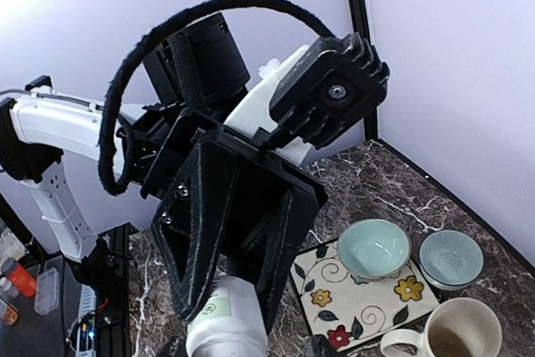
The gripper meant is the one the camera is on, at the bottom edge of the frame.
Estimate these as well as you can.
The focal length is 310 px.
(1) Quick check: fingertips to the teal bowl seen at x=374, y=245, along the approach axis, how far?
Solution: It's 0.339 metres.
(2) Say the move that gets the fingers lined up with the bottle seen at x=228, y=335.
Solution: You'd go 0.006 metres to the left and 0.008 metres up.
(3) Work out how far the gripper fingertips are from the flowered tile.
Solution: The gap is 0.414 metres.
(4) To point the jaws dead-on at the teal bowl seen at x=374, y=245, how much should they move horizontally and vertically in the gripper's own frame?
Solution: In the tool frame, pointing the fingers straight at the teal bowl seen at x=374, y=245 calls for a shift of 0.214 metres to the right and 0.204 metres down.
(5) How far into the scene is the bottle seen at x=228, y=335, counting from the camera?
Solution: The depth is 0.090 metres.
